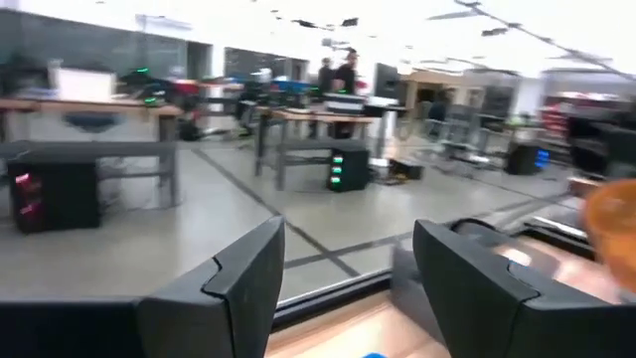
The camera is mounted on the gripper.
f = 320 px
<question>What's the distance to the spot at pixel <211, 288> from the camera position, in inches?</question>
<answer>2.4 inches</answer>
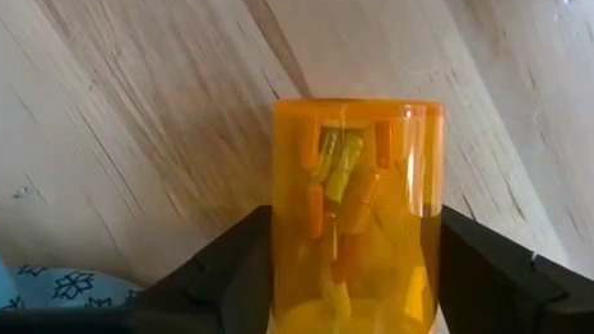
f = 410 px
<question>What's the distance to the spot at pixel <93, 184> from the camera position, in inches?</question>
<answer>4.5 inches</answer>
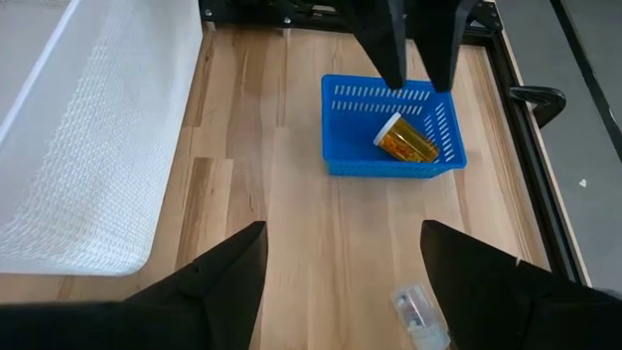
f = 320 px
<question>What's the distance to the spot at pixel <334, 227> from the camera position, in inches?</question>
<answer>13.8 inches</answer>
